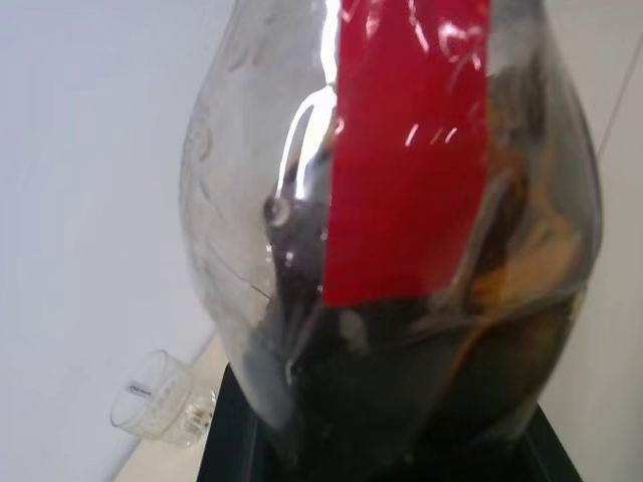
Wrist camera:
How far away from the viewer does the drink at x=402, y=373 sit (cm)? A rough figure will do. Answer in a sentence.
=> From where the picture was taken, the drink at x=402, y=373 is about 6cm away.
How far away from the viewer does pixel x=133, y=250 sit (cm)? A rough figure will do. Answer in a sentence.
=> From where the picture was taken, pixel x=133, y=250 is about 47cm away.
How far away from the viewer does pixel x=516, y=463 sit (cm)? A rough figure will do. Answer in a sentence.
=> From where the picture was taken, pixel x=516, y=463 is about 7cm away.
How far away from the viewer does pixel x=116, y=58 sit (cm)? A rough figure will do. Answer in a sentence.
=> From where the picture was taken, pixel x=116, y=58 is about 44cm away.
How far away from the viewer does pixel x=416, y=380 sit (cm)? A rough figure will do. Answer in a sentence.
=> From where the picture was taken, pixel x=416, y=380 is about 6cm away.
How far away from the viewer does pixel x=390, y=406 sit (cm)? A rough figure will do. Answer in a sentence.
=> From where the picture was taken, pixel x=390, y=406 is about 6cm away.
